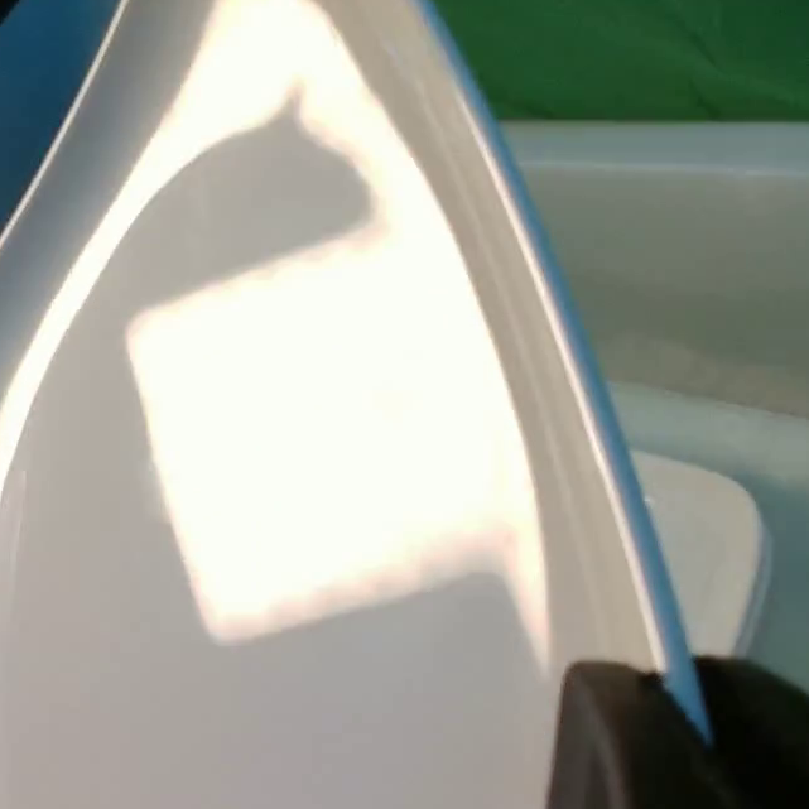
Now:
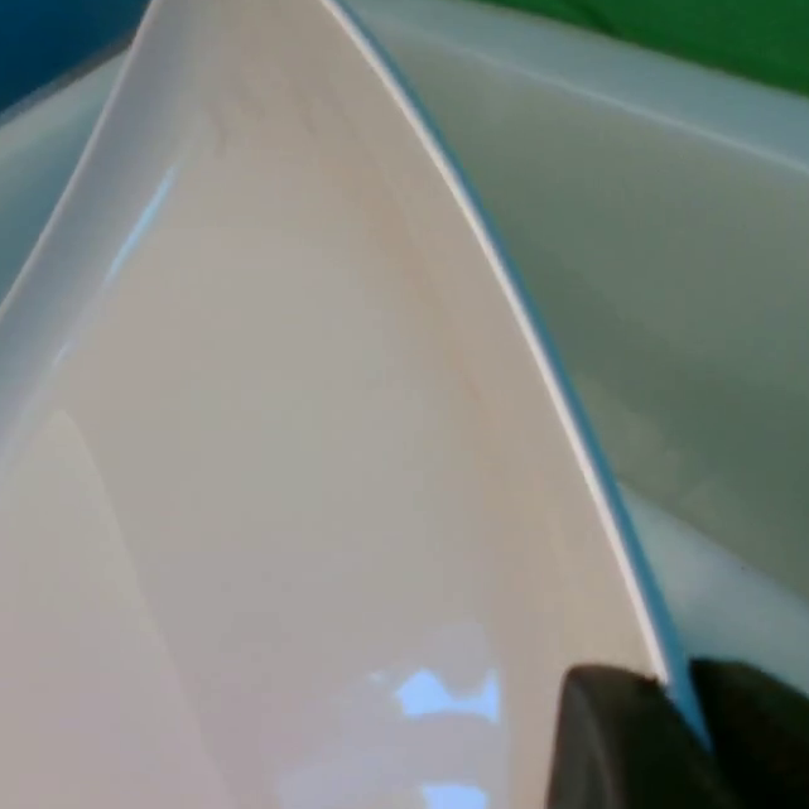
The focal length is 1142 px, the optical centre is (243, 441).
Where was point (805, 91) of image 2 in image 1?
[682, 118]
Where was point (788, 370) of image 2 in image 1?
[733, 282]
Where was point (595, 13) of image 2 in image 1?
[541, 108]
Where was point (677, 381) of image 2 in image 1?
[676, 312]
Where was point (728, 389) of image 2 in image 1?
[707, 305]
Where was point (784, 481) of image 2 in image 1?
[764, 348]
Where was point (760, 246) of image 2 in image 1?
[685, 219]
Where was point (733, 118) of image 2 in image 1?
[642, 152]
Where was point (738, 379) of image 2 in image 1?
[709, 297]
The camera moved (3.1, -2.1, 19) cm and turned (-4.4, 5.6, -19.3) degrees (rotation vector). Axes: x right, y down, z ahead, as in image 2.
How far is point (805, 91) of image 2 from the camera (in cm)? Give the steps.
In image 1: (682, 118)
Lens distortion: small
Without the rotation = (682, 118) rotated by (4.4, -5.6, 19.3) degrees = (661, 180)
Parallax in x = 661 - 805 = -144 px
Pixels from centre = 661 - 243 = 418 px
Depth = (focal length * move right - pixels from centre * move ahead) / parallax = (1142 * 3.1 - 418 * 19) / (-144) = (3540.2 - 7942) / (-144) = -4401.8 / (-144) = 30.6 cm
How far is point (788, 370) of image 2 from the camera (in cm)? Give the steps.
In image 1: (733, 282)
Lens distortion: small
Without the rotation = (733, 282) rotated by (4.4, -5.6, 19.3) degrees = (649, 349)
Parallax in x = 649 - 788 = -139 px
Pixels from centre = 649 - 243 = 406 px
Depth = (focal length * move right - pixels from centre * move ahead) / parallax = (1142 * 3.1 - 406 * 19) / (-139) = (3540.2 - 7714) / (-139) = -4173.8 / (-139) = 30.0 cm
